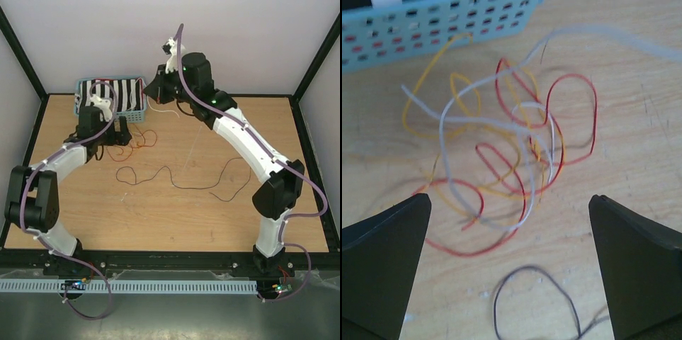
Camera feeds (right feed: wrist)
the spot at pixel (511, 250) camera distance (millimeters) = 255
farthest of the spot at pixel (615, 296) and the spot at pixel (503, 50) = spot at pixel (503, 50)
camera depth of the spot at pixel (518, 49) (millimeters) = 274
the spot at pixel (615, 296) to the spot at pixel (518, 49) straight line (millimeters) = 238
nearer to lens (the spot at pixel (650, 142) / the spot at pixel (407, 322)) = spot at pixel (407, 322)
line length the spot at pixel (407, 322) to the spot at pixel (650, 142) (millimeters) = 293
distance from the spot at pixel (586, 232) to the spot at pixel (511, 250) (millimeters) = 77
